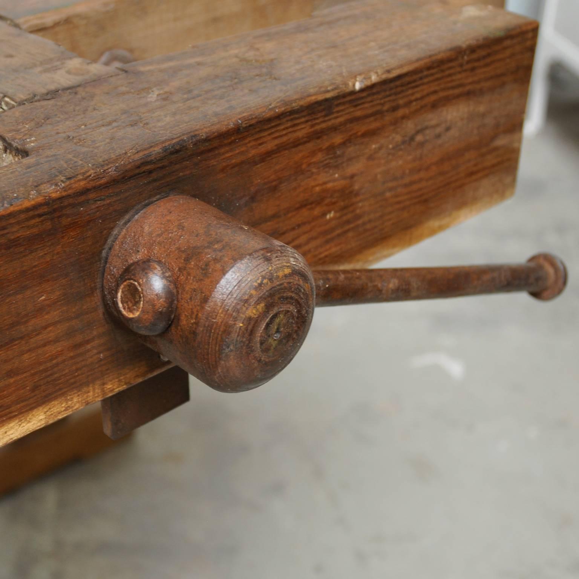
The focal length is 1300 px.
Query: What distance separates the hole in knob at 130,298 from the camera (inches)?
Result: About 23.1 in from the camera.
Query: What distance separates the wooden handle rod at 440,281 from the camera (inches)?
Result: About 28.1 in from the camera.
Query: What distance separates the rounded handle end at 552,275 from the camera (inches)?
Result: About 32.9 in from the camera.
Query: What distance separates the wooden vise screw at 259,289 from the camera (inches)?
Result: About 22.4 in from the camera.
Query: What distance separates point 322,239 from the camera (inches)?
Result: About 27.8 in from the camera.
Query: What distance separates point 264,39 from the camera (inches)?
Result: About 28.4 in from the camera.
